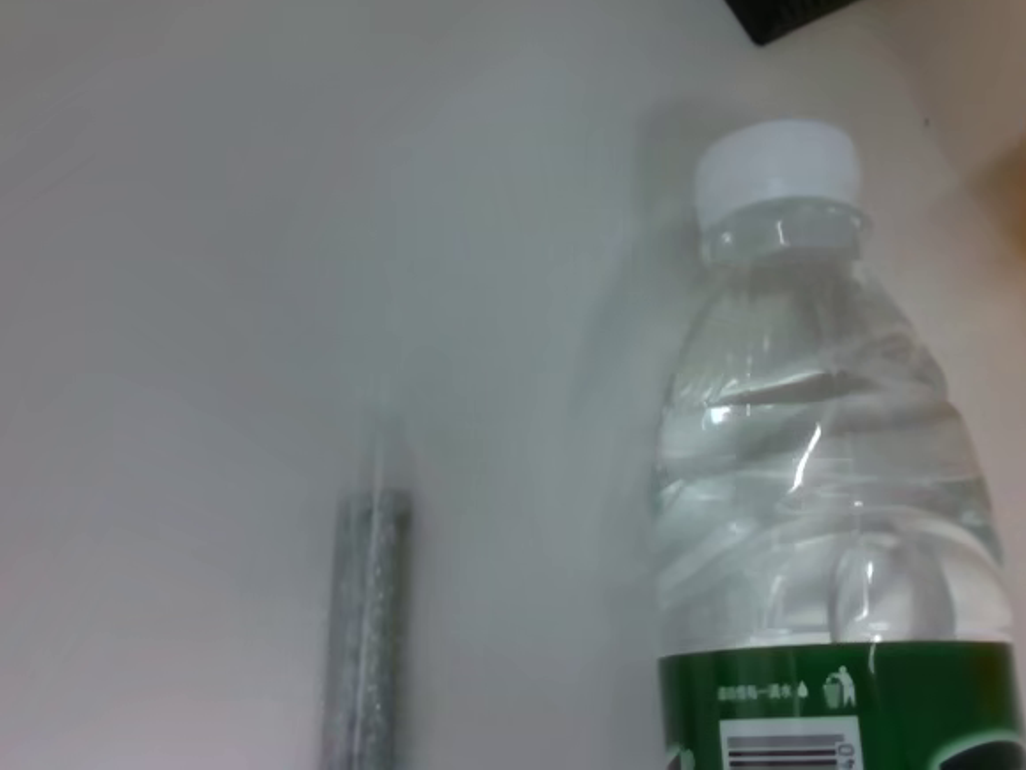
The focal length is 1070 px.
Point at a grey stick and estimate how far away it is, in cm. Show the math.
Location: (368, 629)
Endpoints: (331, 593), (409, 598)
Span in the image = √((409 − 331)² + (598 − 593)²) = 78 px
True span ≈ 1.4 cm
Depth = focal length × true span ÷ span in the image = 1070 × 1.4 ÷ 78 = 19.2 cm
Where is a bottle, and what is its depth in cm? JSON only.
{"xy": [814, 471], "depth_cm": 18.0}
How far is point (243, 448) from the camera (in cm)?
21.0
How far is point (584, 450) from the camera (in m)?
0.22
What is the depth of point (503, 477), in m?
0.21
